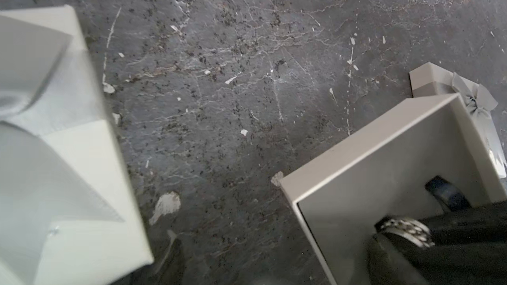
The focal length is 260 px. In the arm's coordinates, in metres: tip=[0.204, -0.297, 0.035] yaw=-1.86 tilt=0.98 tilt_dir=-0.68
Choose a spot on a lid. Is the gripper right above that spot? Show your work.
Lid: at (2, 147)
Where the gripper would land: (249, 251)
Error right in the picture ≈ -0.079 m
Error up in the picture ≈ 0.026 m
Picture right, in the arm's axes = (cos(yaw), sin(yaw)) = (cos(-1.86), sin(-1.86)) = (-0.285, -0.958)
Picture up, in the arm's axes = (-sin(yaw), cos(yaw)) = (0.958, -0.285)
Move = error right × picture right + error up × picture up = -0.079 × (-0.285, -0.958) + 0.026 × (0.958, -0.285) = (0.047, 0.068) m
Goal = tip + move = (0.204, -0.297) + (0.047, 0.068) = (0.251, -0.229) m
Distance to move = √(0.047² + 0.068²) = 0.083 m
Lined up (within 0.02 m)? 0.083 ≥ 0.02, so no
